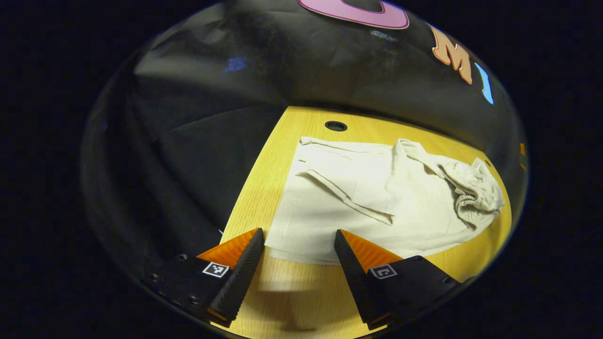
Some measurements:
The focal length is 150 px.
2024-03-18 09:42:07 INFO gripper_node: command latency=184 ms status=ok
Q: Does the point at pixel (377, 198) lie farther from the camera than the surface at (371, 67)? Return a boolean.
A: false
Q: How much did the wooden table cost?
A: The photo can't tell me what the table cost.
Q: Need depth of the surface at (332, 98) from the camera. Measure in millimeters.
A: 358 mm
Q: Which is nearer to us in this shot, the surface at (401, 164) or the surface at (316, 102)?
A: the surface at (401, 164)
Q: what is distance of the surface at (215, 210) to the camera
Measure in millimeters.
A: 437 mm
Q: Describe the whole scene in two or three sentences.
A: A wide-angle camera looks past two dark gripper fingers with orange parts at a light wooden table. A pale, crumpled piece of fabric is spread over the table, bunched up at its right side. Black sheeting surrounds the table, with colourful letter shapes on it near the top.
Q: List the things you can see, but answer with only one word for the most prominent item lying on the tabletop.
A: Fabric
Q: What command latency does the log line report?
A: 184 ms
